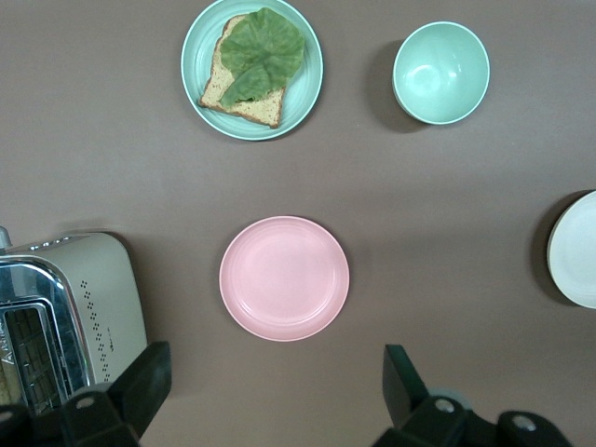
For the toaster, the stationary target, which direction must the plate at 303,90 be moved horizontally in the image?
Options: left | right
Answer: left
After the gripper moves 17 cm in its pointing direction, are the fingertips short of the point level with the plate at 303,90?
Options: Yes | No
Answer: Yes
